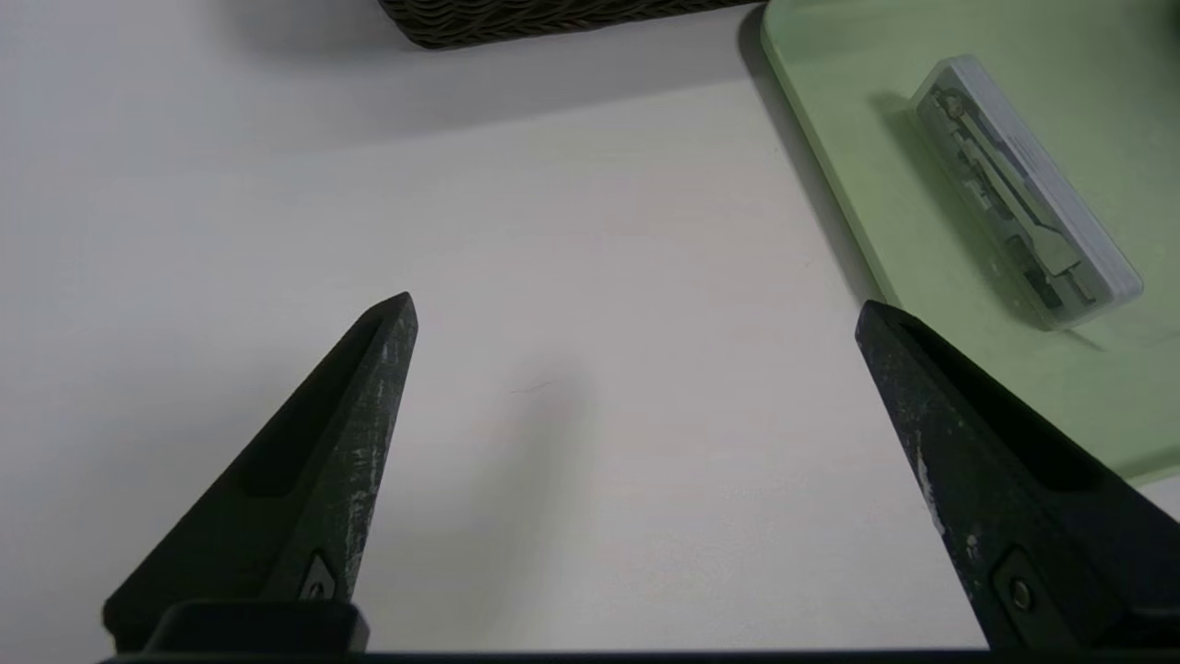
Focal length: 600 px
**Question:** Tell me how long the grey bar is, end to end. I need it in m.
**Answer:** 0.123 metres end to end.

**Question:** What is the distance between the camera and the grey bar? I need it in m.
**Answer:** Approximately 0.239 metres.

